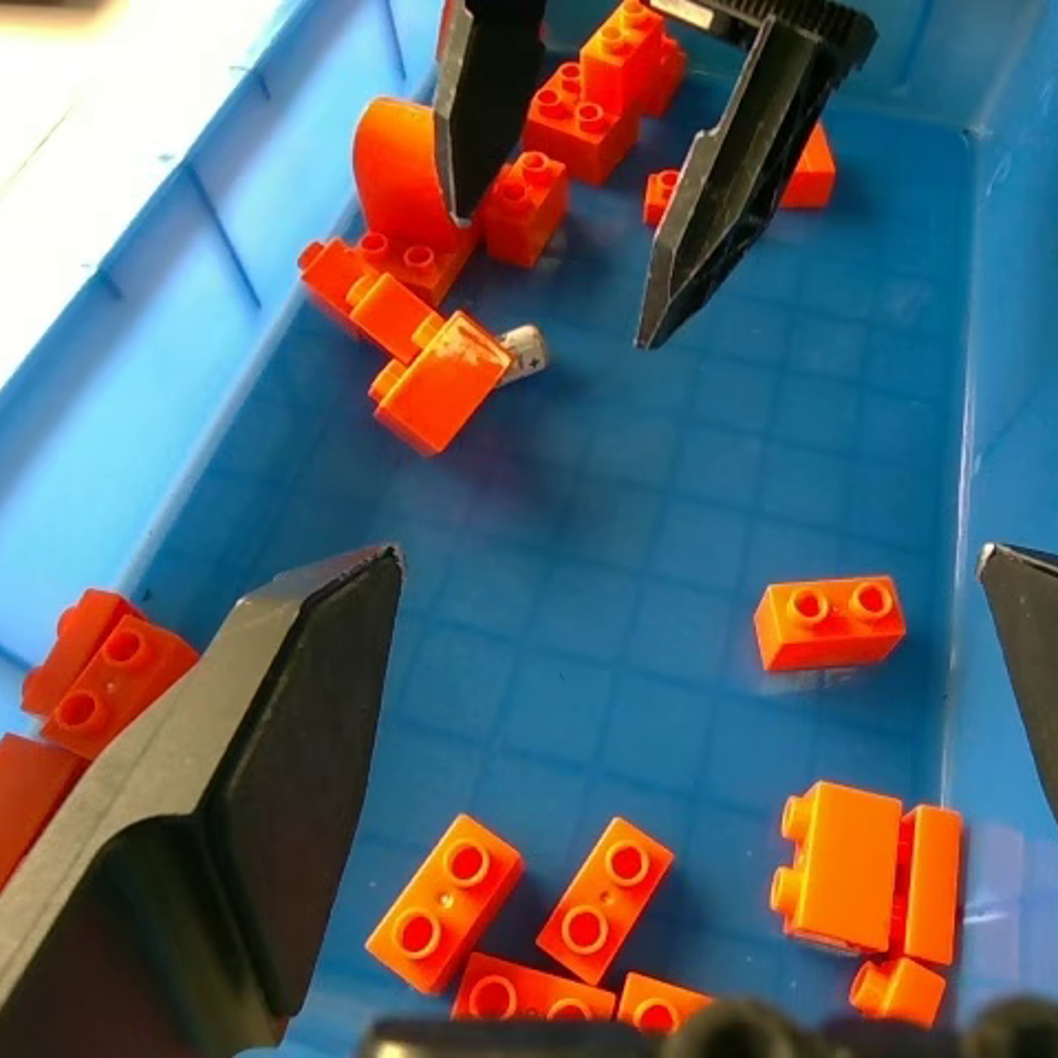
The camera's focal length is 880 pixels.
width across the orange brick located at 611,891: 1.4 cm
real length of the orange brick located at 611,891: 2.8 cm
viewer distance to the orange brick located at 611,891: 16.7 cm
